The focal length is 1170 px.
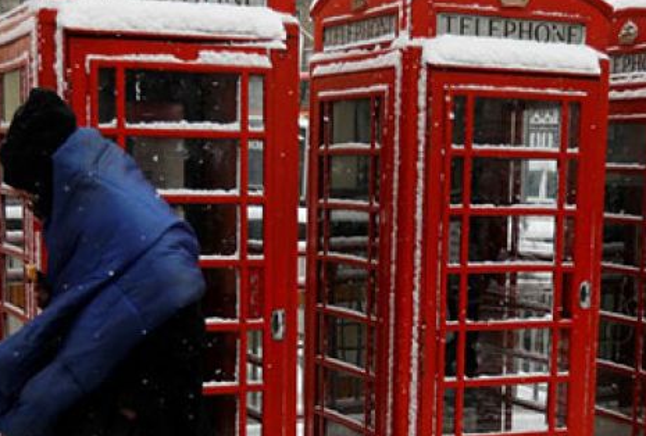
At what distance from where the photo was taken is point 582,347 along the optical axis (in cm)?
495

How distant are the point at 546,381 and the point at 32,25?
252 cm

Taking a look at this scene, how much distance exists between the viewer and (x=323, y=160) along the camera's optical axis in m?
5.23

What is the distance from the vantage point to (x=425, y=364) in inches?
185

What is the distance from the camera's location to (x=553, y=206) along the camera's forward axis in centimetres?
492

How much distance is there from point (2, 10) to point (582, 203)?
8.21 feet

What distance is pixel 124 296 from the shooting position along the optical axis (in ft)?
10.5

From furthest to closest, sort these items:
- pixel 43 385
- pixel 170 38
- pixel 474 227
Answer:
pixel 474 227 > pixel 170 38 > pixel 43 385

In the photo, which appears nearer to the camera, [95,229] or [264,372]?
[95,229]

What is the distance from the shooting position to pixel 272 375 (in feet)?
14.6

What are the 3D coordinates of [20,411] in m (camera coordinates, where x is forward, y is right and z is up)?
(3.28, -0.87, -0.56)

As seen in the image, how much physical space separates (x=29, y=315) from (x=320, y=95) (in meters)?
1.68

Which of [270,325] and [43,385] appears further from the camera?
[270,325]

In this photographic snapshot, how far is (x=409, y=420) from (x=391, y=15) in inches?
63.9

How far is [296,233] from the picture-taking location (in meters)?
4.51

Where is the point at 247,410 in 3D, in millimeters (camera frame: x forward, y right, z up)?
(4525, -293, -752)

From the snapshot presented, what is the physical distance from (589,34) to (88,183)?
2.48 metres

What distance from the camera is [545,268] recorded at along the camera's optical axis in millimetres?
4936

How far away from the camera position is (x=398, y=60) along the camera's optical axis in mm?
4656

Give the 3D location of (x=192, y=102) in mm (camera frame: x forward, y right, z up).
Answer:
(4432, -495, 438)

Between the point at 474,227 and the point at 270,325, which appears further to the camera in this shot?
the point at 474,227

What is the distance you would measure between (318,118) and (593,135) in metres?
1.18

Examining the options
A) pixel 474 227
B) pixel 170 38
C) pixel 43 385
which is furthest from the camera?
pixel 474 227
